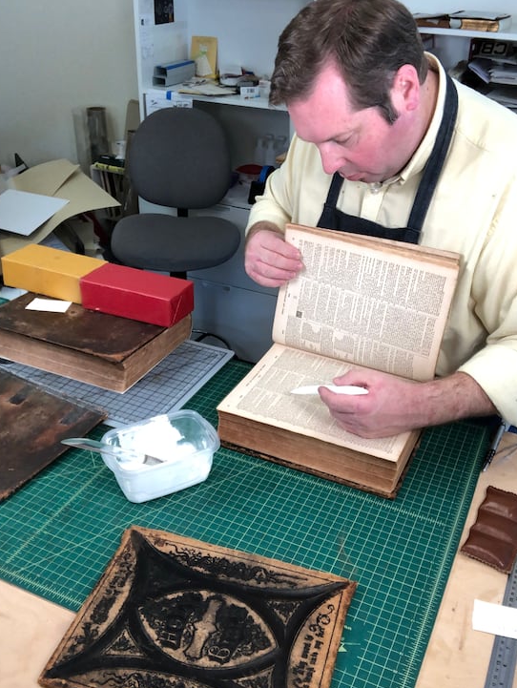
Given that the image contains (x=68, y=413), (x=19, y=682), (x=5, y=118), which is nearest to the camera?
(x=19, y=682)

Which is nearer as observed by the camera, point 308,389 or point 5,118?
point 308,389

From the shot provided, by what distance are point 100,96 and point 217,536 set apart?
117 inches

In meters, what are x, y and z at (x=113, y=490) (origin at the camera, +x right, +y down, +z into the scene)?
(-0.24, 0.24, 1.09)

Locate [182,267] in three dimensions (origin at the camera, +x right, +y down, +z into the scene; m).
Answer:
(-0.27, -0.27, 2.35)

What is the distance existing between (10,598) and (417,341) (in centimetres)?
74

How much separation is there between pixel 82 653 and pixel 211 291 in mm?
2285

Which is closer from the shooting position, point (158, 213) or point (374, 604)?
point (374, 604)

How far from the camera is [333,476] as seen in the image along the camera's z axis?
112cm

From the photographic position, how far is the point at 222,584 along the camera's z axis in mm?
906

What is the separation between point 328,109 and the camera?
104 cm

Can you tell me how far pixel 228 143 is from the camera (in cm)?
288

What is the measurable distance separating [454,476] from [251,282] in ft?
6.06

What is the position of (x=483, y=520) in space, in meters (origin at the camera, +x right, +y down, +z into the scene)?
(0.35, 0.27, 1.04)

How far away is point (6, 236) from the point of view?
8.47ft

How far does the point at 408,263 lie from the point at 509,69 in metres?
1.49

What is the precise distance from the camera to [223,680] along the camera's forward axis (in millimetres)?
791

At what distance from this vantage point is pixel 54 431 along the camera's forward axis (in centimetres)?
119

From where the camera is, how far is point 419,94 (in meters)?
1.09

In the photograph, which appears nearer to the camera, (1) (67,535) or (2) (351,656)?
(2) (351,656)

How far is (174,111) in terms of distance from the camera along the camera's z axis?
2.63 meters

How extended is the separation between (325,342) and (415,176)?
349 millimetres

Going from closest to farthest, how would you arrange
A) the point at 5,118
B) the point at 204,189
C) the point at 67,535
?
the point at 67,535, the point at 204,189, the point at 5,118
